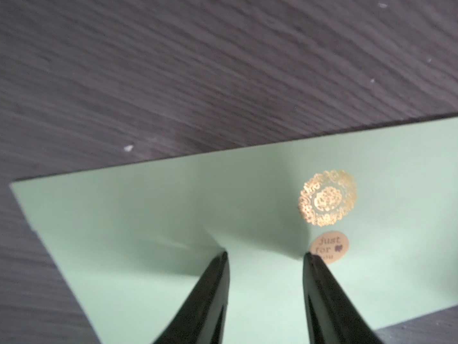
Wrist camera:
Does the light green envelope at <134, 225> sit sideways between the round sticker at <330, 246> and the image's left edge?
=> yes
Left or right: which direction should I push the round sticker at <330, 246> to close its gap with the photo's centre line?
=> left
